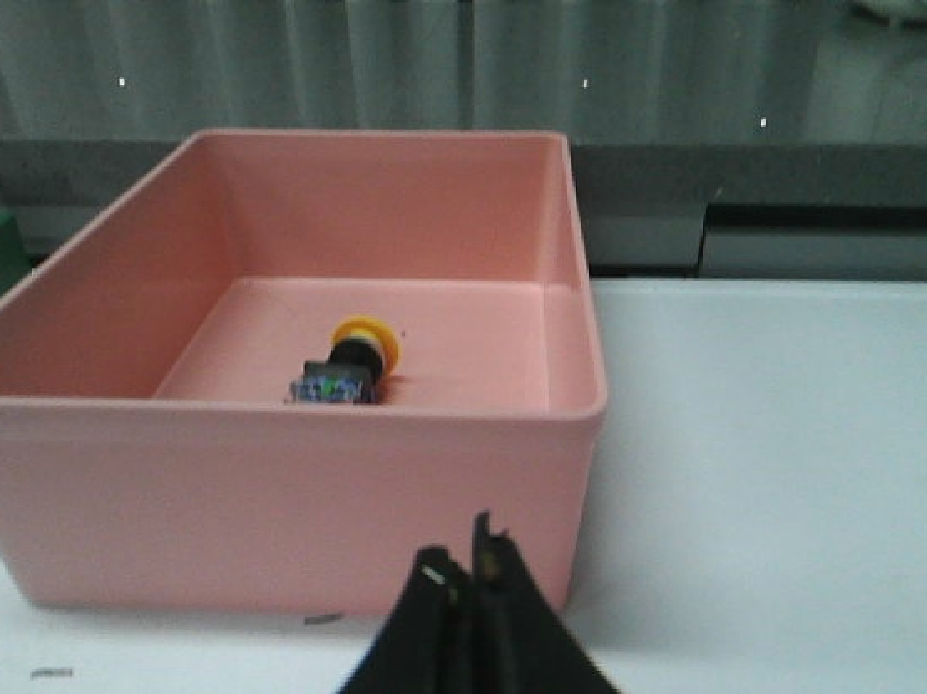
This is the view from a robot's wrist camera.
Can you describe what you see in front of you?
I see an open pink bin on a white surface, with a small object inside that has a round yellow top and a dark body. The tips of my dark gripper show at the bottom of the view. Behind the bin is a grey backdrop with vertical folds or ridges.
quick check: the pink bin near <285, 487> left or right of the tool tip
left
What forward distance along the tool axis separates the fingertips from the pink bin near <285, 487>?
156mm
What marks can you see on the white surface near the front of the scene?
There are a couple of short, dark streaks on the white surface.
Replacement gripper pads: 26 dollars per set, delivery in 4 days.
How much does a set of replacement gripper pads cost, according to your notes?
26 dollars
